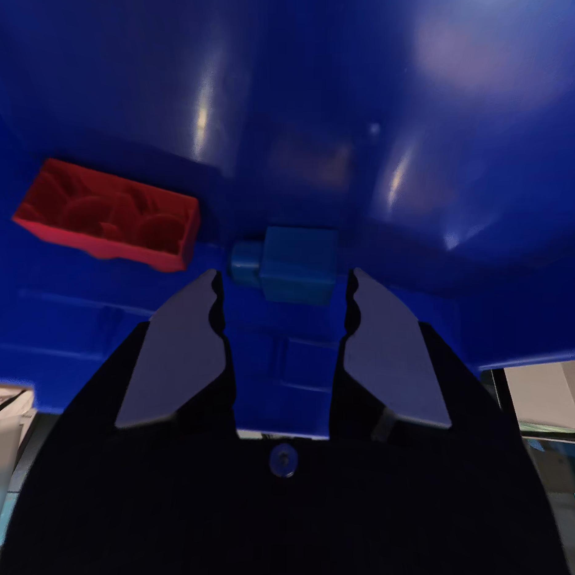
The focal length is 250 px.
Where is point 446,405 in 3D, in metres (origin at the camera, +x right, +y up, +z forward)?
(0.040, -0.030, 0.062)

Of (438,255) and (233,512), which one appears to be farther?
(438,255)

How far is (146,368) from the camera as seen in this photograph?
7.2 centimetres

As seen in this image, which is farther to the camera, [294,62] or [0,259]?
[0,259]

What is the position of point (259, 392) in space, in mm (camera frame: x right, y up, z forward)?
(-15, -58, 136)

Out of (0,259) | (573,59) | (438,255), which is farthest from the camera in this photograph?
(438,255)

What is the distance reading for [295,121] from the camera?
8.6 centimetres

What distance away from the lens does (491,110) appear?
7.6cm

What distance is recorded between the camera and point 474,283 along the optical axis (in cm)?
16.6

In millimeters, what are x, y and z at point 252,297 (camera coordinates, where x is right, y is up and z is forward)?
(-21, -6, 150)

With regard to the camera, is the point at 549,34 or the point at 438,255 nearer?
the point at 549,34

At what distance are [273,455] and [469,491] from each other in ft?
0.126

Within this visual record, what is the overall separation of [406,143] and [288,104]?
0.142 ft

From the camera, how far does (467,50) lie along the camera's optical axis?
65 millimetres

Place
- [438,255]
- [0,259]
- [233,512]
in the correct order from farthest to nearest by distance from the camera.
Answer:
[438,255] > [0,259] > [233,512]

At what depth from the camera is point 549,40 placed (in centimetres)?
6.2

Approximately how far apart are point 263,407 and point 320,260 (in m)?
0.085

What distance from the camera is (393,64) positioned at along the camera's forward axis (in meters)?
0.069

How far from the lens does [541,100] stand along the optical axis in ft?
0.239

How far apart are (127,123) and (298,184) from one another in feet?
0.224

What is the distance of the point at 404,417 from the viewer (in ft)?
0.197

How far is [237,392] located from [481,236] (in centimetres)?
15.0

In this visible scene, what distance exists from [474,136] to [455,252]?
0.071 m
